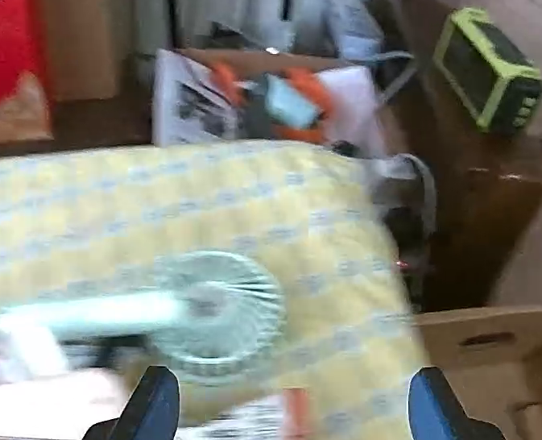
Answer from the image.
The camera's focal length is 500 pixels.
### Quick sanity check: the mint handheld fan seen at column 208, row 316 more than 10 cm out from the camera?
yes

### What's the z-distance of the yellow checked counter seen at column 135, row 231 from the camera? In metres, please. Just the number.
0.344

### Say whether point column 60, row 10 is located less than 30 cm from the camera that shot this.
no

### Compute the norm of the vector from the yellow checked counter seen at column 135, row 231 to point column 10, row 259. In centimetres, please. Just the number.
9.4

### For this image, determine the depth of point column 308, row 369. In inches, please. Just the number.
11.2

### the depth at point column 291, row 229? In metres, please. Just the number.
0.357

